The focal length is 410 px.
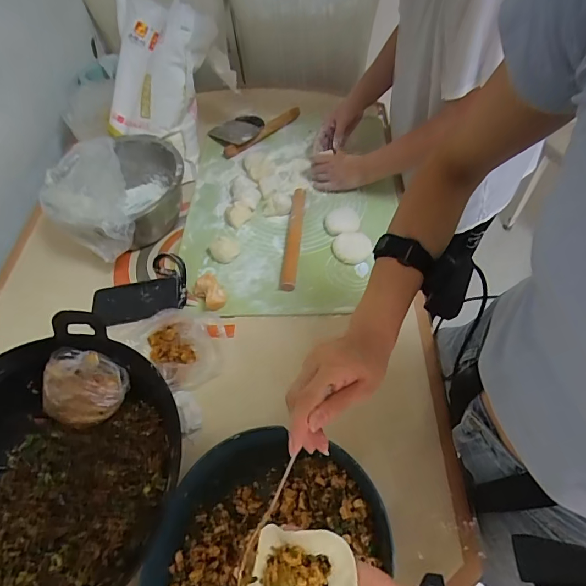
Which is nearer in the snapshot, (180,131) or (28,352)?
(28,352)

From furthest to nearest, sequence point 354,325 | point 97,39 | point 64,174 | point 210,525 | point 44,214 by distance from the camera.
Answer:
point 97,39 > point 64,174 > point 44,214 > point 210,525 > point 354,325

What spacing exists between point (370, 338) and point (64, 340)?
442mm

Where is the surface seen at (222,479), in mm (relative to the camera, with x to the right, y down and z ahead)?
(-95, 252, 563)

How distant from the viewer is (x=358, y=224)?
0.866m

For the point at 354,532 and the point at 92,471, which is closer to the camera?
the point at 354,532

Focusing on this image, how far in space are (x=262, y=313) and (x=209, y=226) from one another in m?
0.259

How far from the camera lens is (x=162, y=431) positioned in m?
0.577

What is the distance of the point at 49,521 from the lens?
1.736 feet

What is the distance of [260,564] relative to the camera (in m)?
0.407

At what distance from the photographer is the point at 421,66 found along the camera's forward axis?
748mm

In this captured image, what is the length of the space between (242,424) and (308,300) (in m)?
0.246

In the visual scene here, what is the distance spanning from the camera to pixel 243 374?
0.711m

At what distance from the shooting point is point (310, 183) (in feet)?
3.208

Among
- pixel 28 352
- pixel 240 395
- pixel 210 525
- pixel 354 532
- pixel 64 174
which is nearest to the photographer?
pixel 354 532

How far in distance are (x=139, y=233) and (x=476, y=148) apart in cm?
67.0

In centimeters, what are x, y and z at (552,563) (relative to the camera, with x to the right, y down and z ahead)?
(20.1, 21.0, 32.2)

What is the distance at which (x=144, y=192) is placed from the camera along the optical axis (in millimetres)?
958

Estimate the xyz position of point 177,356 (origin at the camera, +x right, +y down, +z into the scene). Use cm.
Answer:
(-19.6, 10.8, 70.3)

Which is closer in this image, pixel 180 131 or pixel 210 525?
pixel 210 525

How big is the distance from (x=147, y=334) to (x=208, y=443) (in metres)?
0.205

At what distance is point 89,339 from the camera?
58.6 cm

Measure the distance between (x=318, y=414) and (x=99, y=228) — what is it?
1.940 ft
